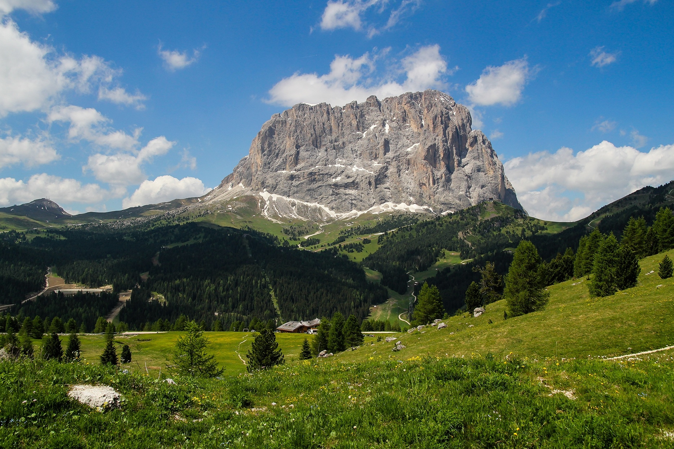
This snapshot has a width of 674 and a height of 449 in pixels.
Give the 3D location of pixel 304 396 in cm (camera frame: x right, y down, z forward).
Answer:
(-112, 608, 1129)

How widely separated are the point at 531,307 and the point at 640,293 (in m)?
12.0

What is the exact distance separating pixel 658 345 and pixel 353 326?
5265 cm

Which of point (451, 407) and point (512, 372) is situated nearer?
point (451, 407)

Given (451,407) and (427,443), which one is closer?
(427,443)

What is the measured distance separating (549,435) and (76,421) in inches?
429

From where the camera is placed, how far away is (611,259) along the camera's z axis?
4174cm

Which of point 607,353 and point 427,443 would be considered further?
point 607,353

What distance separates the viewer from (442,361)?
43.3 feet

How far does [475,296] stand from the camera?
74902 millimetres

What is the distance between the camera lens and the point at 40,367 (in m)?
10.0

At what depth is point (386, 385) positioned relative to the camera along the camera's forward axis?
10961 mm

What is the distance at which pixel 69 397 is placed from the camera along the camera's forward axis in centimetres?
835

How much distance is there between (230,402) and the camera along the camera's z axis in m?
10.8

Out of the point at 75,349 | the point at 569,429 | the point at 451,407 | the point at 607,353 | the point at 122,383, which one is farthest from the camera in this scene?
the point at 75,349

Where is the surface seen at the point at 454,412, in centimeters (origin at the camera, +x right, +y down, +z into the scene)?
(293, 469, 797)

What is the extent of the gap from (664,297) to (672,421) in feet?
92.1

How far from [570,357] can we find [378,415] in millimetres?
18893

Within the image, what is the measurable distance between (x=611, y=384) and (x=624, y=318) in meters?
19.5

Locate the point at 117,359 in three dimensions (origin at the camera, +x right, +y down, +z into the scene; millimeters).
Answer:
(-40960, 25317, 60272)

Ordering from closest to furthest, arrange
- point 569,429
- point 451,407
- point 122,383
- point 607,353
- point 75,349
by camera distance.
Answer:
1. point 569,429
2. point 451,407
3. point 122,383
4. point 607,353
5. point 75,349

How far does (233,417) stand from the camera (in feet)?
31.0

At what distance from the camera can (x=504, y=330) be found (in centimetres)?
3116
